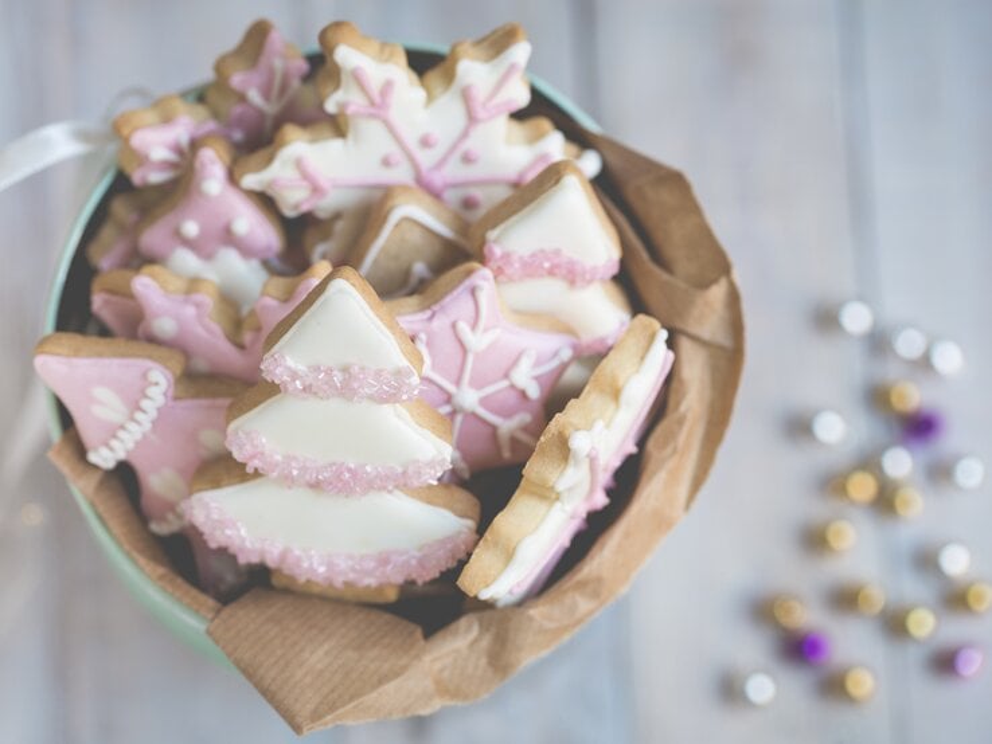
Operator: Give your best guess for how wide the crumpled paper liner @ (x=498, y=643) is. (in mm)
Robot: roughly 167 mm
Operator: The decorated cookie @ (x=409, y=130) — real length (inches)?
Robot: I'd say 3.2 in.
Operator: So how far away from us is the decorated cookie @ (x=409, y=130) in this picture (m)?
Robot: The decorated cookie @ (x=409, y=130) sits about 0.554 m away.
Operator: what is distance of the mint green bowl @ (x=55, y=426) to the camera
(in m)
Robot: It's about 0.567 m away.
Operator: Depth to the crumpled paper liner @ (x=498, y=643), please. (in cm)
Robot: The crumpled paper liner @ (x=498, y=643) sits about 55.0 cm away.
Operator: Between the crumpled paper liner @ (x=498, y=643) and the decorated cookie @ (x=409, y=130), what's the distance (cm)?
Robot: Around 13.9 cm, point to point.
